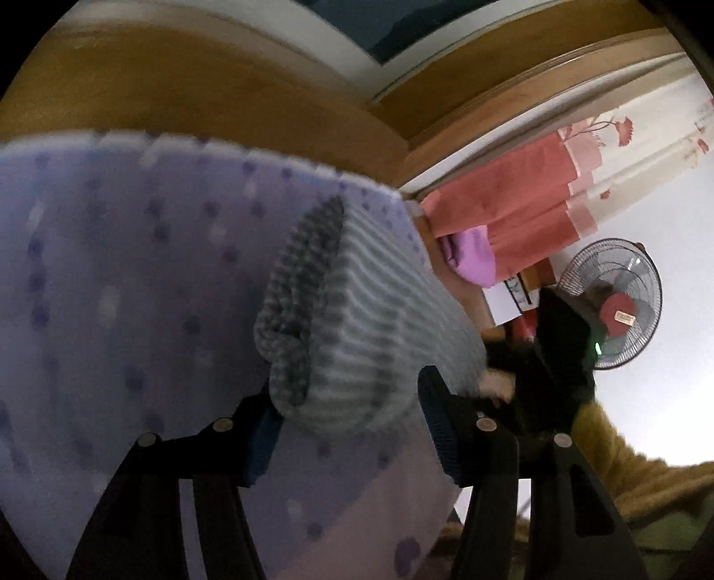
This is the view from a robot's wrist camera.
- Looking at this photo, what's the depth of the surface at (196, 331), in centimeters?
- 10.9 cm
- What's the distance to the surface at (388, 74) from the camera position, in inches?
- 11.1 in
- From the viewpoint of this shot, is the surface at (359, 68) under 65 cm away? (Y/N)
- Y
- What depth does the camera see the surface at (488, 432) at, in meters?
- 0.068 m
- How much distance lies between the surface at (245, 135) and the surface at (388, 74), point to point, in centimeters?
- 24.0 cm
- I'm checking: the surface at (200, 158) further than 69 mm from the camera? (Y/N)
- Y
